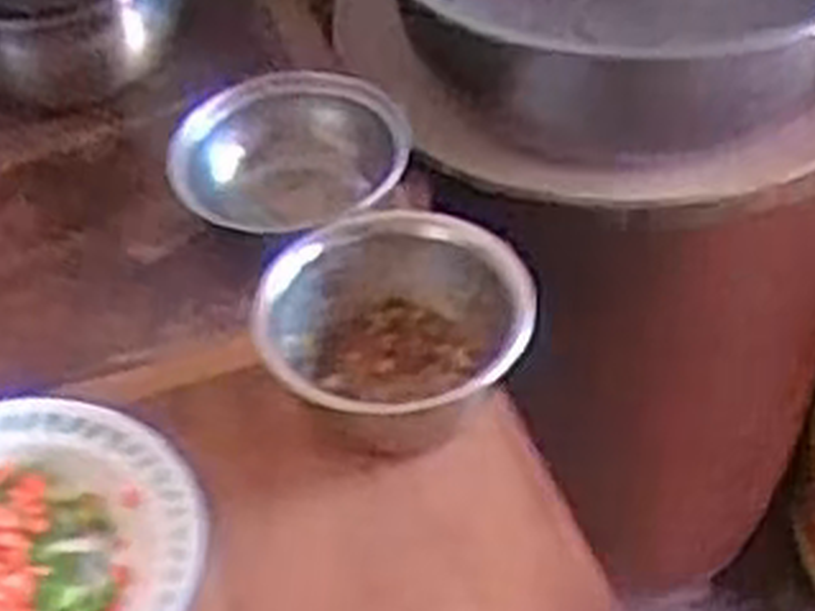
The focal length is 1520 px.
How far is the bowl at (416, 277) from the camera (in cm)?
79.0
